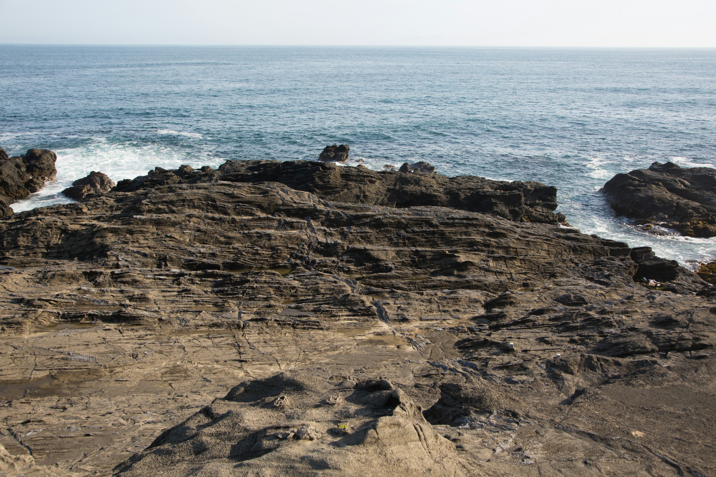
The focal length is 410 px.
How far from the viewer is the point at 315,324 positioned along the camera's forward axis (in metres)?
12.7

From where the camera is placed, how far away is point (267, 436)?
6094 mm

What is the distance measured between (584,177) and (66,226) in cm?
3783

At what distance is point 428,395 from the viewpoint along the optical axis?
29.9 feet

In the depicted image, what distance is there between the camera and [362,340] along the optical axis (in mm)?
12188

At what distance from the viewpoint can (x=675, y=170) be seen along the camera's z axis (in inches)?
1294

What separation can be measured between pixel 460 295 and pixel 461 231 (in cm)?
296

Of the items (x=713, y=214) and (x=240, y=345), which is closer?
(x=240, y=345)

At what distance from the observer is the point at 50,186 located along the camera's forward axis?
31031 mm

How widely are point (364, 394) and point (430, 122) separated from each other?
51.0m

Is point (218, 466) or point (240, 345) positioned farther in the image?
point (240, 345)

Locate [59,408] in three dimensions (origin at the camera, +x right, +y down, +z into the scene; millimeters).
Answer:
(-6594, 3762, 9016)

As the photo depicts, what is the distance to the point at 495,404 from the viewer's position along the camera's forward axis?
26.1 ft

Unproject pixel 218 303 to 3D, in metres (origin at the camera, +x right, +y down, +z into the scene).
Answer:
(-4.44, 2.08, 12.95)

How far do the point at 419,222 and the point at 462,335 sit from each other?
519 cm

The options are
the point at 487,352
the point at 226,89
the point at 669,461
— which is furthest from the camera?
the point at 226,89

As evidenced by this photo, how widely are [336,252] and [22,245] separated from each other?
11.0m

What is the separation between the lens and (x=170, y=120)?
51250mm

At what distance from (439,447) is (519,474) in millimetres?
1248

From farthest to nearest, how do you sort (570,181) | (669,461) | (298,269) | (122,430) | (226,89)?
(226,89) → (570,181) → (298,269) → (122,430) → (669,461)

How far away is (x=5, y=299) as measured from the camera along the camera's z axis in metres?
12.1

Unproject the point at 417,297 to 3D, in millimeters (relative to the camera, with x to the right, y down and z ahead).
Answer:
(2046, 2046, 14141)

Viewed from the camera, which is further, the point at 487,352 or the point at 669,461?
the point at 487,352
